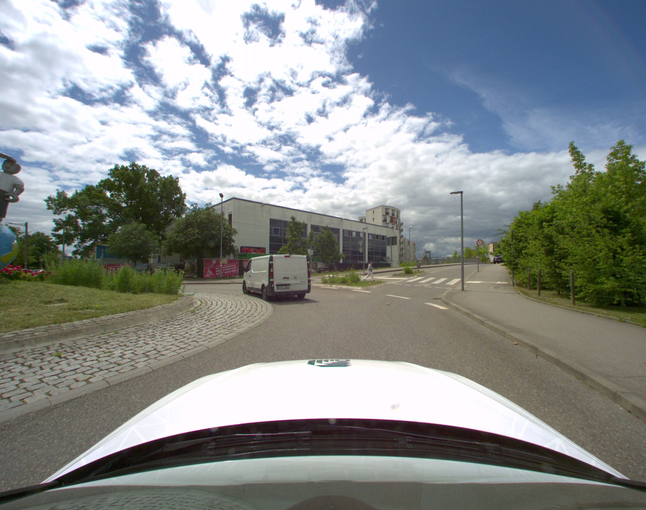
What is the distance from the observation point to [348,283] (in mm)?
16796

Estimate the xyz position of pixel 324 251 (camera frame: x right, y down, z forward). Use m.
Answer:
(0.16, -0.53, 37.54)

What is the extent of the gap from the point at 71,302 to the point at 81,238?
38040mm

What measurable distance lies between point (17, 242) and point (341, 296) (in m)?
11.1

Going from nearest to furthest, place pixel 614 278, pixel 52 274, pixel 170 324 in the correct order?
pixel 170 324 < pixel 614 278 < pixel 52 274

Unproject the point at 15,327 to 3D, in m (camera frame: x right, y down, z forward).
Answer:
(-5.74, 1.34, 4.89)

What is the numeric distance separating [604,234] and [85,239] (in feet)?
174

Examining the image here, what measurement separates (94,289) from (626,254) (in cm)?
1648

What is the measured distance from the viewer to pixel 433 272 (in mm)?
26502

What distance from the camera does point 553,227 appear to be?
9676 mm

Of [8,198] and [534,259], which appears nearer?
[8,198]

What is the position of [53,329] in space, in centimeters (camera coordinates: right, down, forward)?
(-504, 139, 490)

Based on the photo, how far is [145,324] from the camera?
600 centimetres

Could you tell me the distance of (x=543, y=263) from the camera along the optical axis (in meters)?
10.1

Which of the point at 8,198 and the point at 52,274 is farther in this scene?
the point at 52,274

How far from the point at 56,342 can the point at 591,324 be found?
10.7 m

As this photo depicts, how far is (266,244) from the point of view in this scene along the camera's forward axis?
3805 cm

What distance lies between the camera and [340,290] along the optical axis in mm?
14562

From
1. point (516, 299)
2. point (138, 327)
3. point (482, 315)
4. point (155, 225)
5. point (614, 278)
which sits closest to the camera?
point (138, 327)

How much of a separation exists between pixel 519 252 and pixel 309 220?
32860 mm

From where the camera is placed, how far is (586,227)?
860 centimetres

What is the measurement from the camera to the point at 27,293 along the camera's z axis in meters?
7.05

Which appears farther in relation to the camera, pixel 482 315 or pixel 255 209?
pixel 255 209
